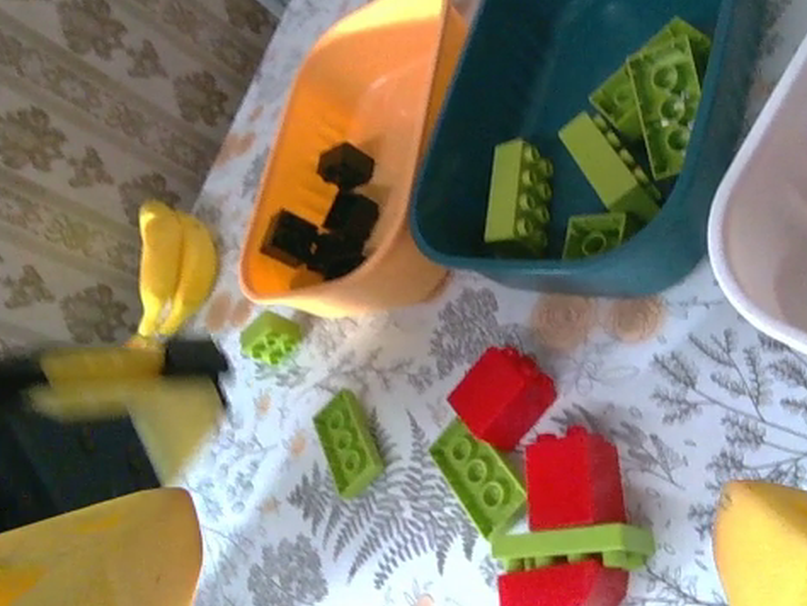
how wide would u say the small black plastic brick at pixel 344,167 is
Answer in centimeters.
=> 4.0 cm
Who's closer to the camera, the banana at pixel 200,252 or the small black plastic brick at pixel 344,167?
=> the small black plastic brick
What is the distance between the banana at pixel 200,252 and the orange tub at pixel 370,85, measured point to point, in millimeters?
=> 224 mm
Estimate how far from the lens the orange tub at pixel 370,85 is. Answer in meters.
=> 0.565 m
